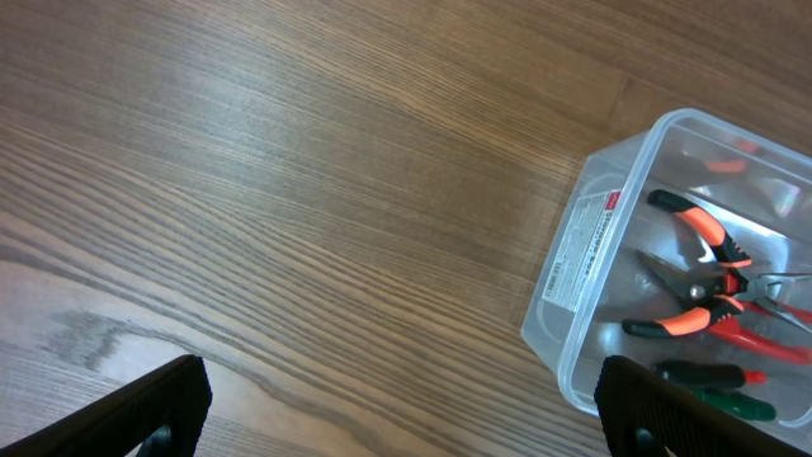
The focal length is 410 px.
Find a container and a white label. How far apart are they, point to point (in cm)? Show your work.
Container: pixel (596, 287), depth ≈ 22.9 cm
White label: pixel (593, 210), depth ≈ 26.8 cm
Difference across the image ≈ 4.8 cm
Depth difference = 26.8 - 22.9 = 3.9 cm
Straight-line distance = sqrt(difference across the image^2 + depth difference^2) = sqrt(4.8^2 + 3.9^2) = 6.2 cm
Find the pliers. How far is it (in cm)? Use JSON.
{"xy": [714, 297], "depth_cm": 32.5}
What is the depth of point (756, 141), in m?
0.237
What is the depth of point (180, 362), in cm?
8.6
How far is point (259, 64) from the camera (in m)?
0.305
